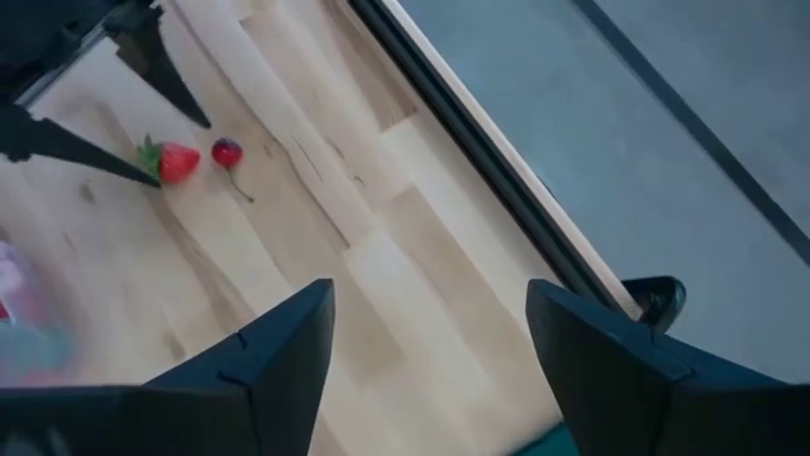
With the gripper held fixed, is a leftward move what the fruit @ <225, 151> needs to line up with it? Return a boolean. false
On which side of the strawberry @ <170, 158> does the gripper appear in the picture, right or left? right
